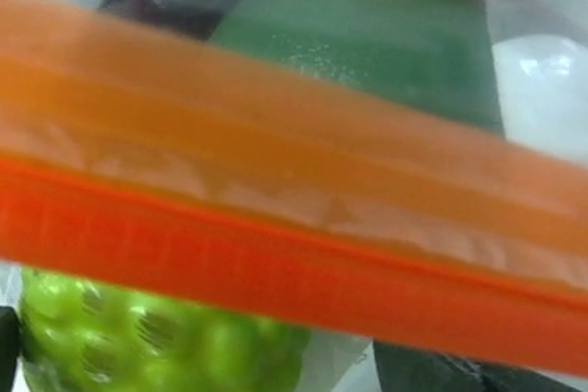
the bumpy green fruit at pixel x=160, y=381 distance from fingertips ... 2.6 cm
